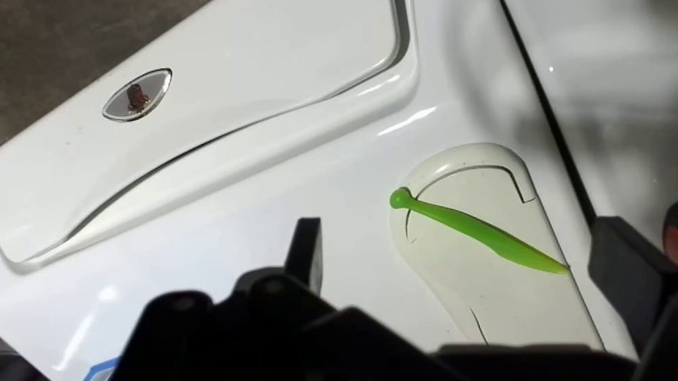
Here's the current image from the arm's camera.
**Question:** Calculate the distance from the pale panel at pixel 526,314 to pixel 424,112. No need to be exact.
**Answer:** 23 centimeters

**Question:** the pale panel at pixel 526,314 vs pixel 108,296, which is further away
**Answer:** pixel 108,296

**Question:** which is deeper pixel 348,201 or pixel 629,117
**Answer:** pixel 348,201

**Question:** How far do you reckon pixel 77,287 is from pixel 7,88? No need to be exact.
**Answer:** 126 centimeters

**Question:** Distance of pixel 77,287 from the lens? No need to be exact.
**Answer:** 61 centimeters

